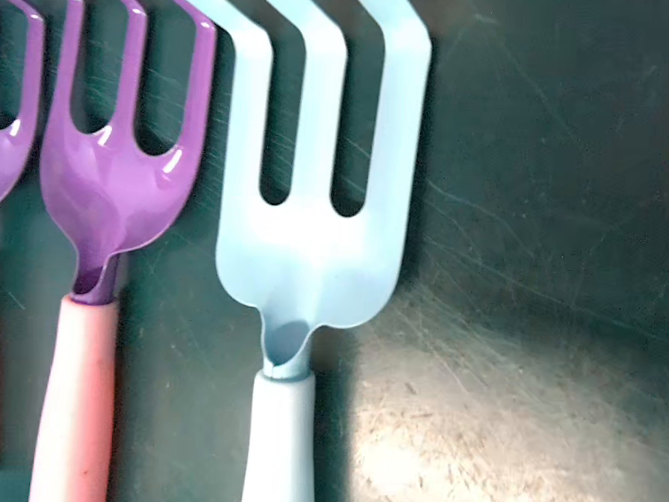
- Relative to the camera, is pixel <581, 99> farther off than pixel <259, 298>?
- no
- Hey, which is nearer the camera, pixel <291, 263> or pixel <560, 481>? Answer in a sentence.
- Pixel <560, 481> is closest.
- Pixel <132, 344> is how far from the camera? Tell me briefly.
- 211 mm or so.
